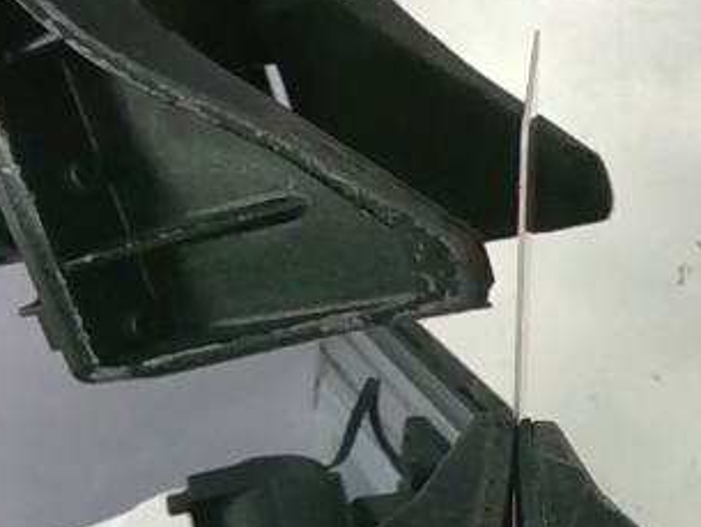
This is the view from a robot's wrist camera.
From the viewpoint of this photo, the spot at (x=348, y=196) is 171 mm away.
The z-distance from the camera to the spot at (x=253, y=396) is 792 mm.
Between the spot at (x=297, y=201) and the spot at (x=686, y=466), the one closer to the camera is the spot at (x=297, y=201).
The actual distance between the spot at (x=253, y=396) and the spot at (x=686, y=466) is close to 470 mm.
From the viewpoint of this photo, the spot at (x=426, y=171) is 221 mm away.
